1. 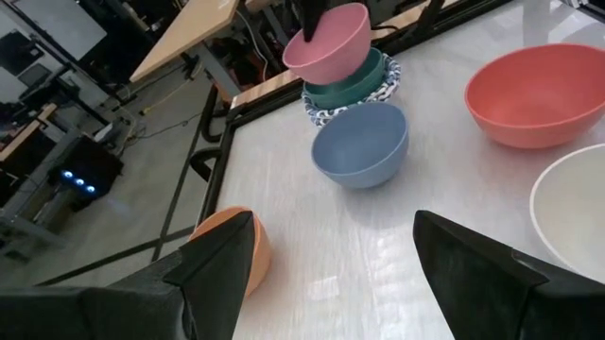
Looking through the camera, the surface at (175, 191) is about 8 feet away.
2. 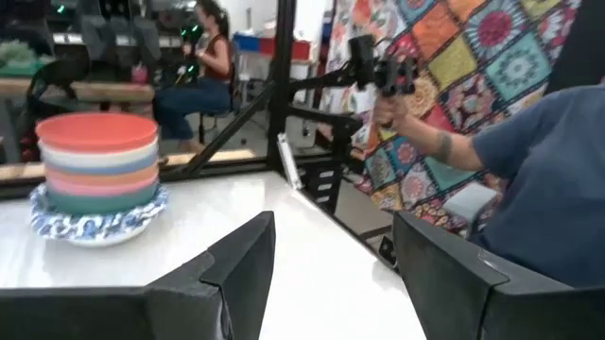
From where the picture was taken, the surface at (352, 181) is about 7 feet away.
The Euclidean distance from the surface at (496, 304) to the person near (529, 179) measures 2 feet.
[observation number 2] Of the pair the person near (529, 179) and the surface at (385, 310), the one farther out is the person near (529, 179).
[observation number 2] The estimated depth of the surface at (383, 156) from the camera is 6 feet.
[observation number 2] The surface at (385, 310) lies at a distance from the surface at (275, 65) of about 2 feet.
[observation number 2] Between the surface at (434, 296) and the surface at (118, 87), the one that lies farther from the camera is the surface at (118, 87).
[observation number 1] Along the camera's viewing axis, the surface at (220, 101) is 10 feet out.
